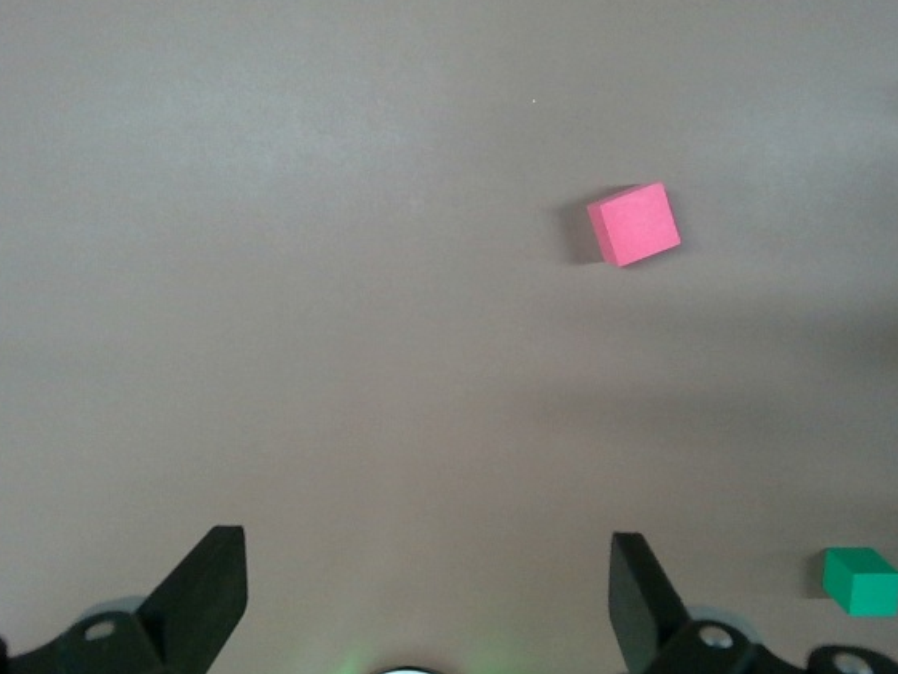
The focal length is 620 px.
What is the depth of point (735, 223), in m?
0.61
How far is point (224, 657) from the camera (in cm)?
71.6
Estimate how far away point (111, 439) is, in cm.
66.4
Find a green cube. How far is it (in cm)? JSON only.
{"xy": [858, 580], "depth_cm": 63.2}
